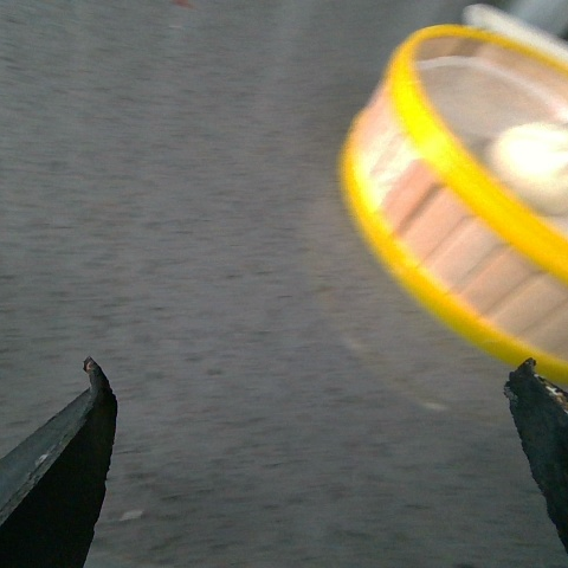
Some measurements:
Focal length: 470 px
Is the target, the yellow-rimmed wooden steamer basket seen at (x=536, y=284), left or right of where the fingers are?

Right.

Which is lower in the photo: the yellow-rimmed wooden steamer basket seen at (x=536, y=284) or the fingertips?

The fingertips.

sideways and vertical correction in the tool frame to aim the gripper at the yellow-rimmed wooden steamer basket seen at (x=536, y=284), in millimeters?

104mm to the right / 25mm down.

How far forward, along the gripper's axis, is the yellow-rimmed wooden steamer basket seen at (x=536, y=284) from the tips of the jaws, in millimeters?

91mm.

